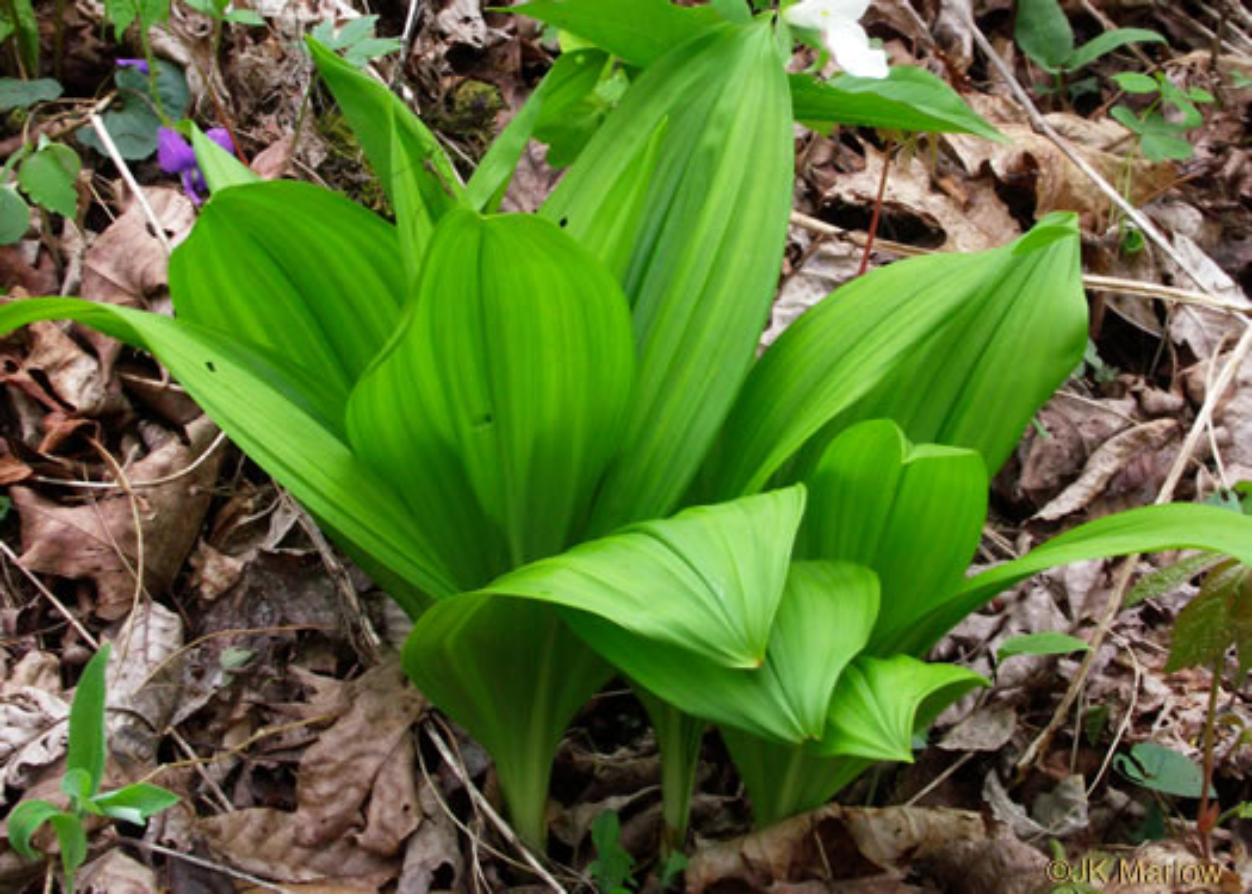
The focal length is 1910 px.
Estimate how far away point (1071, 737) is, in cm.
63.2
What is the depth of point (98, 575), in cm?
63.3
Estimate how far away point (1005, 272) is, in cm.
54.5
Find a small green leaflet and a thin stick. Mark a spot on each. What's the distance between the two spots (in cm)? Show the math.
Small green leaflet: pixel (1162, 771), depth ≈ 60.5 cm
Thin stick: pixel (1088, 280), depth ≈ 71.6 cm
Offset across the image ≈ 16.5 cm
Depth offset = 71.6 − 60.5 = 11.1 cm
Distance = √(offset across the image² + depth offset²) = √(16.5² + 11.1²) = 19.9 cm
